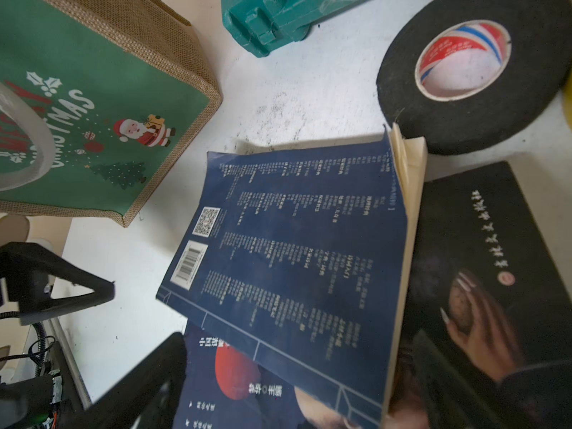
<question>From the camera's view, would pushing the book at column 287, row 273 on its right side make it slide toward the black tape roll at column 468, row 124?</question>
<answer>no</answer>
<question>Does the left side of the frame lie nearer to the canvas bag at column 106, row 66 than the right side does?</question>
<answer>yes</answer>
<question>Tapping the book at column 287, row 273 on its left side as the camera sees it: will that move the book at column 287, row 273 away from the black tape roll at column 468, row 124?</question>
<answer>no</answer>
